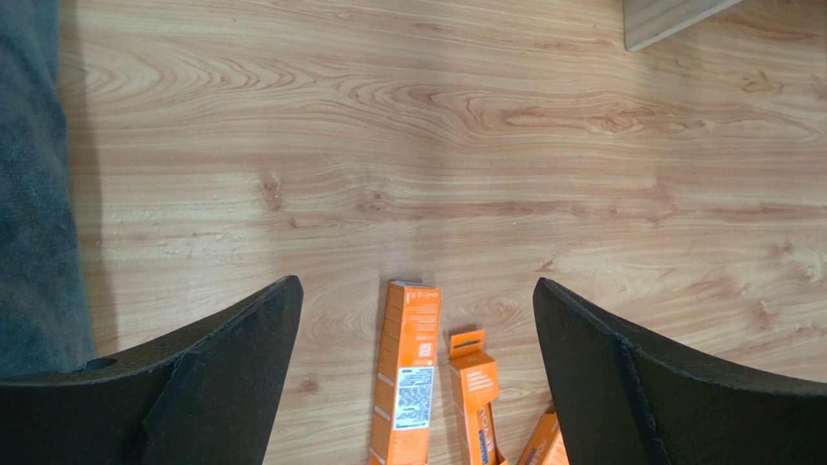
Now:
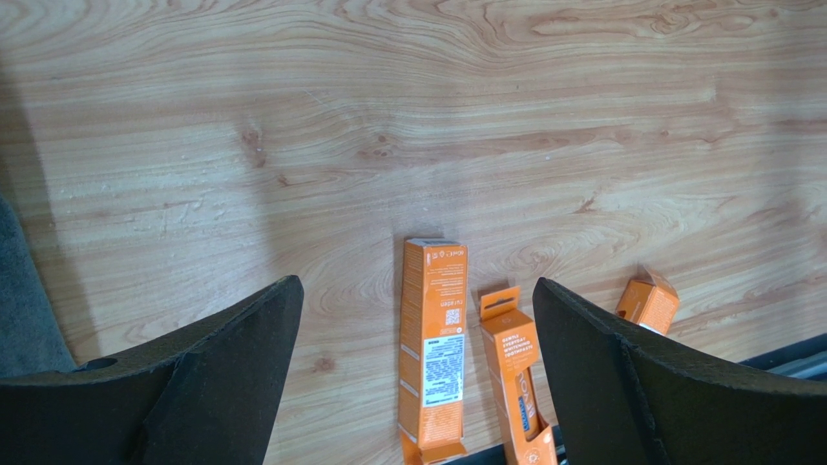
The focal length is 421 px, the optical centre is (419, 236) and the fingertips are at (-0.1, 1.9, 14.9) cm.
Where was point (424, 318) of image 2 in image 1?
[400, 348]
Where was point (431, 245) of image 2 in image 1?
[411, 286]
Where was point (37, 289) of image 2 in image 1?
[82, 293]
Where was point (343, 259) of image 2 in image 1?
[335, 293]
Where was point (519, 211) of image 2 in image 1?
[488, 266]
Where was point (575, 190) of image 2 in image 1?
[537, 252]
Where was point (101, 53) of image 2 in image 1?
[164, 112]
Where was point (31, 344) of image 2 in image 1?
[73, 336]
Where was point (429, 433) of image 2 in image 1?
[396, 455]
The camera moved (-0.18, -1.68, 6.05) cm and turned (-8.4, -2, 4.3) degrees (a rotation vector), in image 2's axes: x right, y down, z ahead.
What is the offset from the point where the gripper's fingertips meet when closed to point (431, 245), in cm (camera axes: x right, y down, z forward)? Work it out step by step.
In image 1: (411, 286)
Lens distortion: small
Corrected for the turn = (411, 286) rotated by (8.4, 2, -4.3) degrees = (427, 224)
Disparity in y = 224 - 245 = -21 px
Pixels from centre = 224 - 236 = -12 px
Depth = (focal length * move down - pixels from centre * move ahead) / disparity = (421 * (-1.68) - (-12) * 6.05) / (-21) = (-707.28 - (-72.6)) / (-21) = -634.68 / (-21) = 30.2 cm
Right of the camera = (x - centre x) * depth / focal length = (431 - 419) * 30.2 / 421 = 0.9 cm
Down from the camera = (y - centre y) * depth / focal length = (245 - 236) * 30.2 / 421 = 0.6 cm
From the fingertips = (right, down, depth) - fingertips = (0.9, 0.6, 30.2) - (-0.1, 1.9, 14.9) = (1.0, -1.3, 15.3) cm
If I closed now, would that point be between the fingertips? no
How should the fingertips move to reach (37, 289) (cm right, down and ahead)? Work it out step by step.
In image 1: (82, 293)
Lens distortion: small
Corrected for the turn = (82, 293) rotated by (8.4, 2, -4.3) degrees = (112, 254)
Disparity in x = 112 - 37 = 75 px
Pixels from centre = 112 - 419 = -307 px
Depth = (focal length * move right - pixels from centre * move ahead) / disparity = (421 * (-0.18) - (-307) * 6.05) / 75 = (-75.78 - (-1857.35)) / 75 = 1781.57 / 75 = 23.8 cm
Right of the camera ~ -21.9 cm
Down from the camera ~ 3.0 cm
From the fingertips = (right, down, depth) - fingertips = (-21.9, 3.0, 23.8) - (-0.1, 1.9, 14.9) = (-21.8, 1.1, 8.9) cm
If I closed now, would that point be between the fingertips? no
